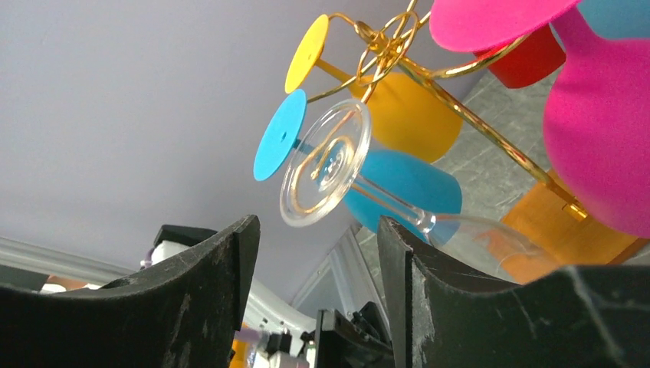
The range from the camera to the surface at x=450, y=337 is 2.4 inches.
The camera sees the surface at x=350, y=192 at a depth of 11.0 inches.
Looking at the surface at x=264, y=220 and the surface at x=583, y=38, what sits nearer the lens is the surface at x=583, y=38.
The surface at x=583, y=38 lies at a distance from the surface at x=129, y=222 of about 27.8 inches.
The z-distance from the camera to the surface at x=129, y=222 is 24.7 inches.
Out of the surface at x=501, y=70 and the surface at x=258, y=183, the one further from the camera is the surface at x=258, y=183.
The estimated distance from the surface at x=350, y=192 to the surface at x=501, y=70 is 6.7 inches.
